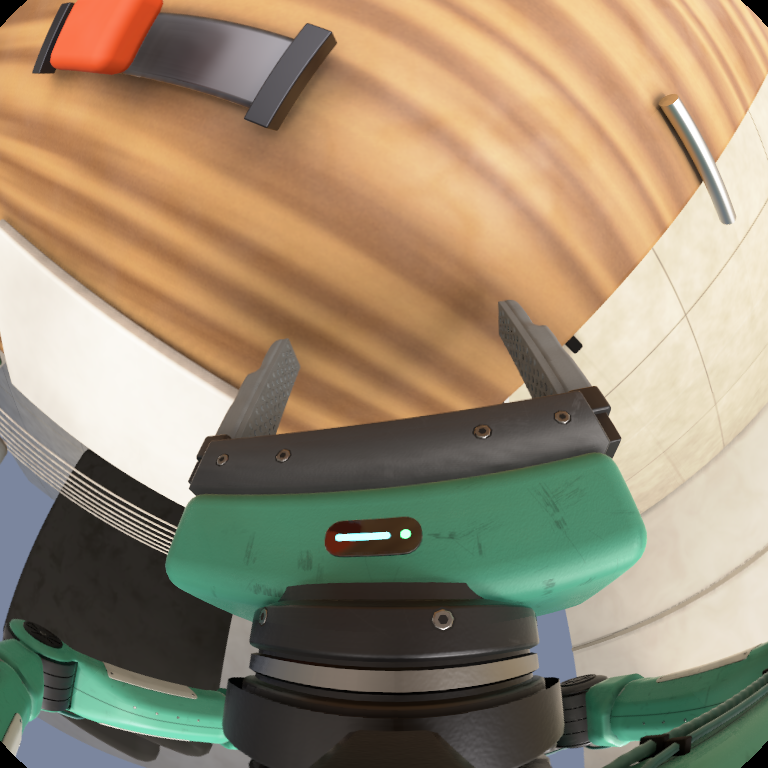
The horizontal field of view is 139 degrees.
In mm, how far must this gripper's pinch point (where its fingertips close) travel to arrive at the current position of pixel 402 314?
26

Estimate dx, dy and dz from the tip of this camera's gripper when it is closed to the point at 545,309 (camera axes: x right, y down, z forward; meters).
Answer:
(0.096, -0.021, 0.014)

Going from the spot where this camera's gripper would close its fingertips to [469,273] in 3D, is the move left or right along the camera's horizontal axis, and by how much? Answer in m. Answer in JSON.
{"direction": "right", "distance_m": 0.043}

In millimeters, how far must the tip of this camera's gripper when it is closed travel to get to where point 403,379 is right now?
56

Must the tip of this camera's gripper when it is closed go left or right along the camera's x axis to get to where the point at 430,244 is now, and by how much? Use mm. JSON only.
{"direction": "right", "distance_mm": 20}

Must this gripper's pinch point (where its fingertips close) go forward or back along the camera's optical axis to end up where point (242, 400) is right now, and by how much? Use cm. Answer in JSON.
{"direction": "back", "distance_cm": 3.7}

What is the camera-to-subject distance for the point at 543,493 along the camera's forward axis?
5.4 cm

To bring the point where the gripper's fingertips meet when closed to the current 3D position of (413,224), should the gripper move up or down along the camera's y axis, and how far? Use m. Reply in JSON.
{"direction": "up", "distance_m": 0.057}

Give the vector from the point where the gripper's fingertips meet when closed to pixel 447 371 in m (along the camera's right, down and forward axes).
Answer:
(0.038, 0.018, 0.045)

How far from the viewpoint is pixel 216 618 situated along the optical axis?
445mm

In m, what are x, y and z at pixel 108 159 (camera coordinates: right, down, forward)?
(-0.173, -0.141, 0.107)

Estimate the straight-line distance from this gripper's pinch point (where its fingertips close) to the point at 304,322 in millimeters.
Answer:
60

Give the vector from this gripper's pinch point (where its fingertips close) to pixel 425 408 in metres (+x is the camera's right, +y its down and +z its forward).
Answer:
(0.025, 0.044, 0.067)

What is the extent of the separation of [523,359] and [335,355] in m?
0.120

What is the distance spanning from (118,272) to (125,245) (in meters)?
0.023

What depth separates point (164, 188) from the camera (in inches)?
5.03

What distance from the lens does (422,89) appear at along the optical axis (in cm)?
10.3

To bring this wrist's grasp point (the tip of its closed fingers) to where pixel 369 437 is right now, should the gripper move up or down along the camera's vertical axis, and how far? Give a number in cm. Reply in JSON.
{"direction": "down", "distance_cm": 3.9}

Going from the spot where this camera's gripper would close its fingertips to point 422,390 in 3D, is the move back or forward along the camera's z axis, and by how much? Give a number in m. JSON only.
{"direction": "forward", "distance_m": 0.056}

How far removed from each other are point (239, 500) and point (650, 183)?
0.252m
